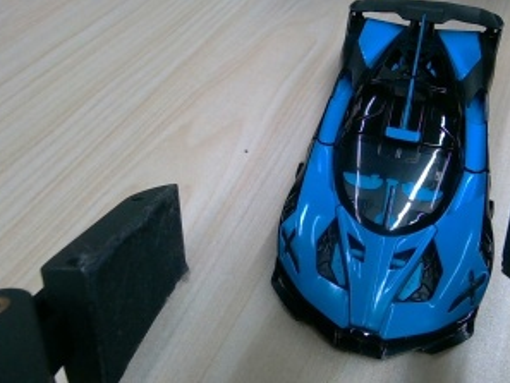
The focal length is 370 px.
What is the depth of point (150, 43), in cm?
21.8
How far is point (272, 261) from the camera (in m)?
0.138
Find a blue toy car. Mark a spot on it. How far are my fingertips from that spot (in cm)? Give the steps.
Where the fingertips would meet: at (342, 201), depth: about 11.4 cm
Blue toy car: at (385, 261), depth: about 11.6 cm
Forward = object depth - fingertip depth = 11.6 - 11.4 = 0.2 cm
Right of the fingertips: about 1.4 cm
Down from the fingertips: about 1.9 cm
Straight-line distance = sqrt(forward^2 + right^2 + down^2) = sqrt(0.2^2 + 1.4^2 + 1.9^2) = 2.4 cm
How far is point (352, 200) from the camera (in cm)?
12.6
